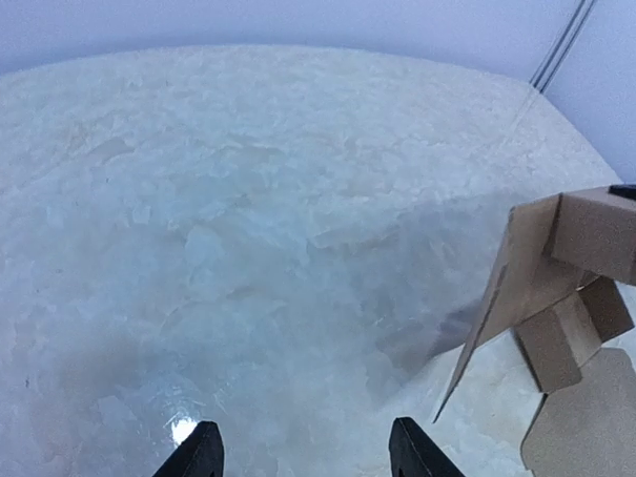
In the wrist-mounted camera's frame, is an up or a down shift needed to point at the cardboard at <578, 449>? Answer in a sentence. In my own camera frame, to point at the cardboard at <578, 449> I have to go down.
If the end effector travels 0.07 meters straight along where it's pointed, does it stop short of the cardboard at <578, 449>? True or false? false
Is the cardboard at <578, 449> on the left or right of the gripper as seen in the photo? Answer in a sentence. Aligning the TCP with the cardboard at <578, 449> requires a shift to the right.
